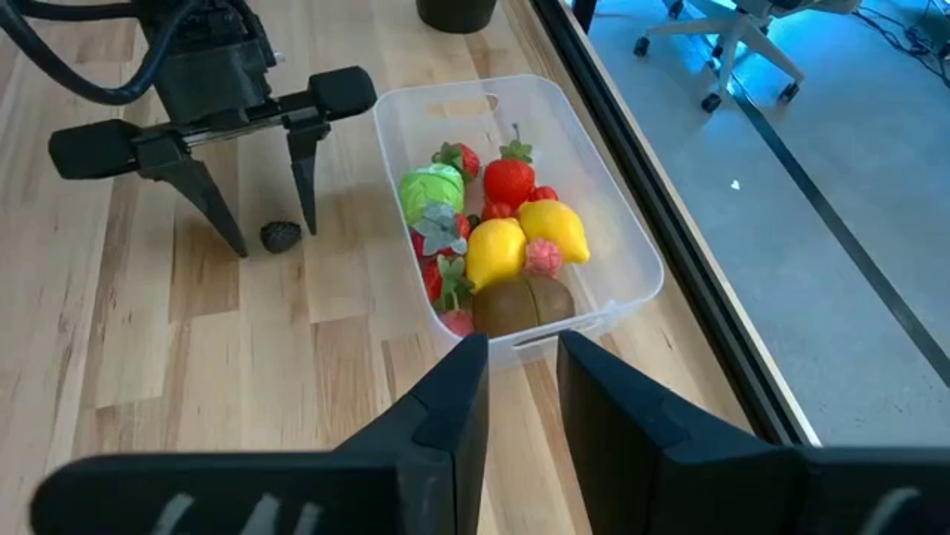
The dark berry has a depth from the camera of three hundred thirty-five millimetres.
In the real world, the longest dimension of the brown kiwi is about sixty-two millimetres.
In camera coordinates, the brown kiwi has a depth of two hundred ninety-four millimetres.
